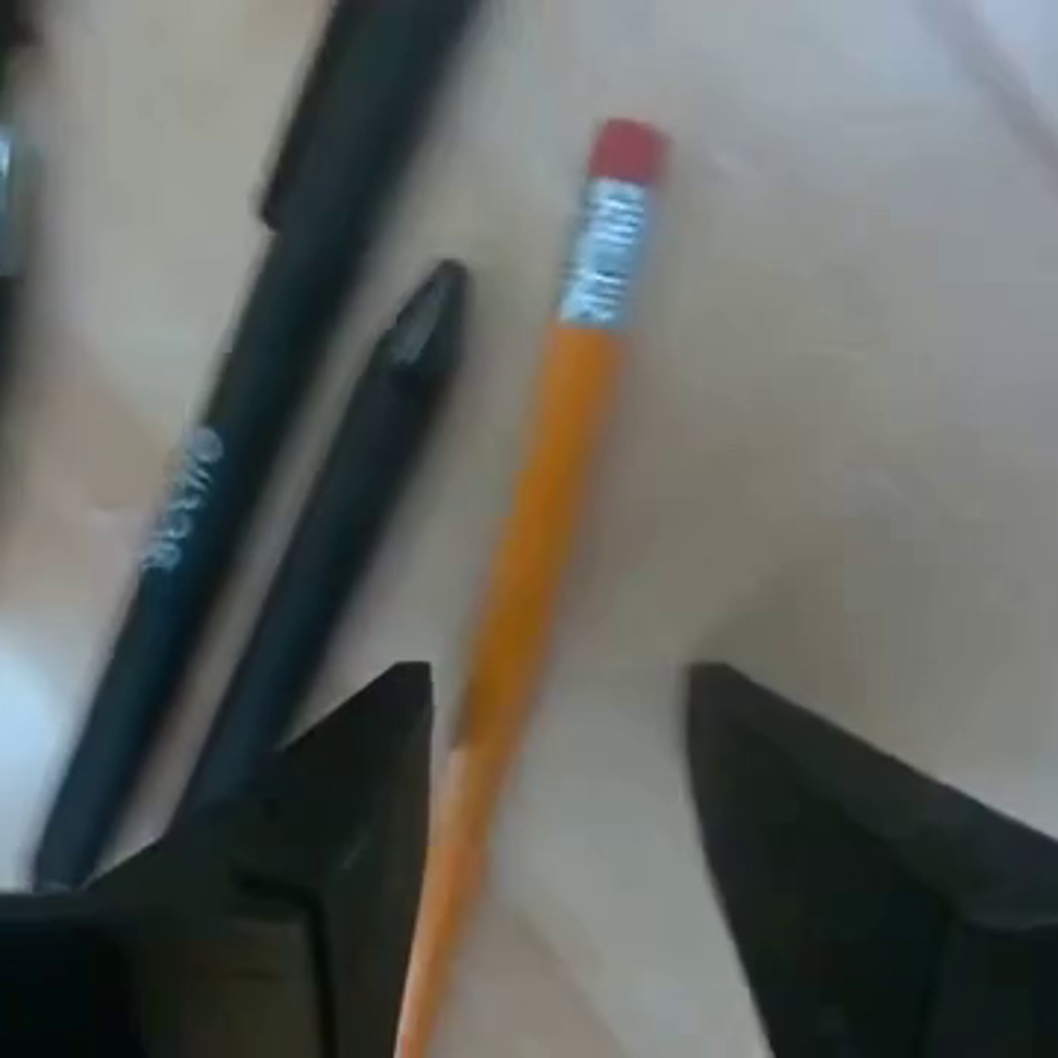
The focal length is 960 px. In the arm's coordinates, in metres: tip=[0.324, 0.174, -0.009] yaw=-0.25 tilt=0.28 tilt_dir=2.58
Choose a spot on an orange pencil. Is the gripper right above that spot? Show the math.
Orange pencil: at (530, 501)
Spot straight below the gripper: (567, 681)
Error right in the image ≈ -0.005 m
Error up in the image ≈ 0.023 m
Image right, in the arm's axes = (cos(yaw), sin(yaw)) = (cos(-0.25), sin(-0.25)) = (0.969, -0.247)
Image up, in the arm's axes = (-sin(yaw), cos(yaw)) = (0.247, 0.969)
Move = error right × image right + error up × image up = -0.005 × (0.969, -0.247) + 0.023 × (0.247, 0.969) = (0.001, 0.024) m
Goal = tip + move = (0.324, 0.174) + (0.001, 0.024) = (0.325, 0.198) m
Length of the move = √(0.001² + 0.024²) = 0.024 m
Lined up (within 0.02 m)? 0.024 ≥ 0.02, so no
